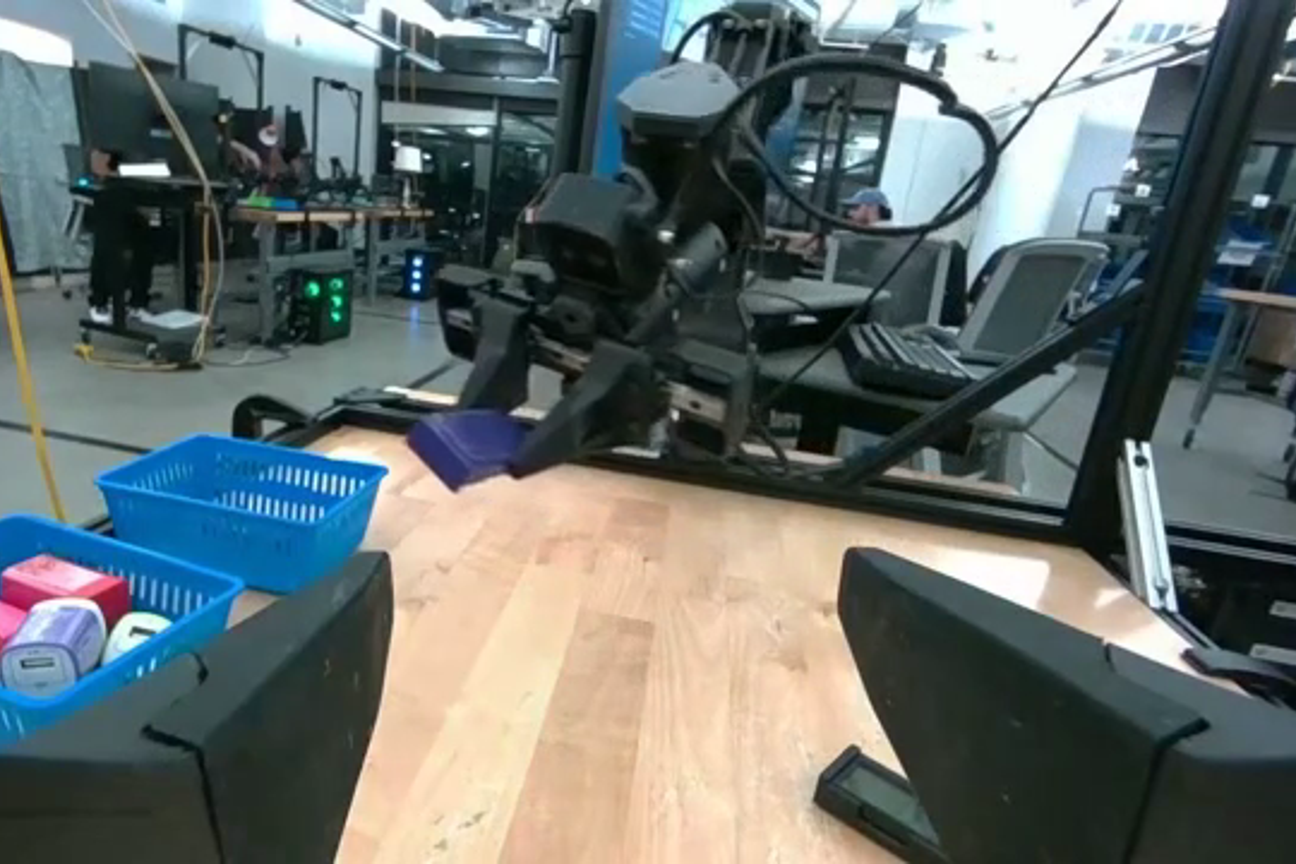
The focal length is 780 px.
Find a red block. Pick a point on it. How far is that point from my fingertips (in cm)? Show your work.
Where the fingertips would meet: pixel (613, 576), depth ≈ 11.0 cm
Red block: pixel (42, 577), depth ≈ 36.9 cm
Ahead = object depth - fingertip depth = 36.9 - 11.0 = 25.9 cm
Right of the fingertips ≈ -24.9 cm
Down from the fingertips ≈ 4.6 cm
Total distance = √(ahead² + right² + down²) = √(25.9² + (-24.9)² + 4.6²) = 36.2 cm
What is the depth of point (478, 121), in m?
4.798
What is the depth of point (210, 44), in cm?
430.0
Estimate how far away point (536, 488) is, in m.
0.692
